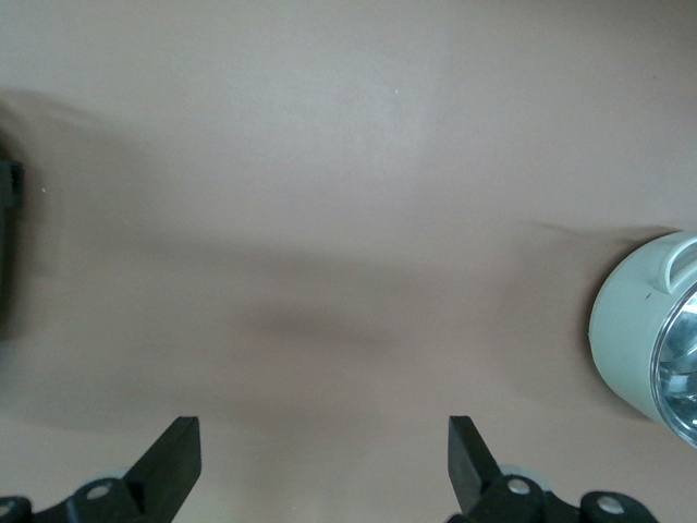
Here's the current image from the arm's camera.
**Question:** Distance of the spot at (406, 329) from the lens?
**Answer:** As far as I can tell, the spot at (406, 329) is 56.2 centimetres from the camera.

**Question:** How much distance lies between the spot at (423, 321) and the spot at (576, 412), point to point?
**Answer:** Going straight from the spot at (423, 321) to the spot at (576, 412) covers 26.5 centimetres.

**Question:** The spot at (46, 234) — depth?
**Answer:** The distance from the camera to the spot at (46, 234) is 51.9 centimetres.

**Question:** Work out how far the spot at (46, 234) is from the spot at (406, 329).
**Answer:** The spot at (406, 329) lies at a distance from the spot at (46, 234) of about 47.1 centimetres.

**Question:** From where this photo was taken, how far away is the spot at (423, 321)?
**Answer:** The range from the camera to the spot at (423, 321) is 56.1 centimetres.

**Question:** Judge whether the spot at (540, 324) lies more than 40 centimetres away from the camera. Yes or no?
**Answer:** yes

